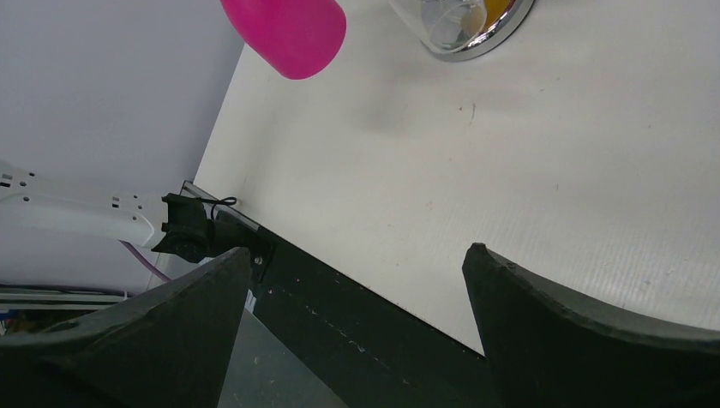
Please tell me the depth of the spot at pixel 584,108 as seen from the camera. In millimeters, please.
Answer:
336
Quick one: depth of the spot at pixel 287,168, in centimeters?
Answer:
61.3
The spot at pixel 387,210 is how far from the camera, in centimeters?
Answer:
45.6
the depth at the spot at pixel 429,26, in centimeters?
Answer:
41.1
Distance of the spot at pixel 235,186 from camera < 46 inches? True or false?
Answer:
True
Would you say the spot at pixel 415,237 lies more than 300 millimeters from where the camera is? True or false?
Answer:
True
